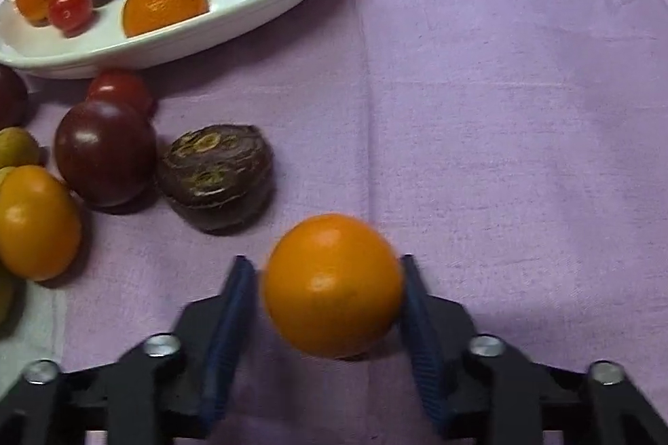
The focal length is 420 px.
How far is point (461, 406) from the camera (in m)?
0.064
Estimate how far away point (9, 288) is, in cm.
11.9
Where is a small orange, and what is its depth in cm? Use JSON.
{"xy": [334, 284], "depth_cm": 9.4}
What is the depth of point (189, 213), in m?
0.130
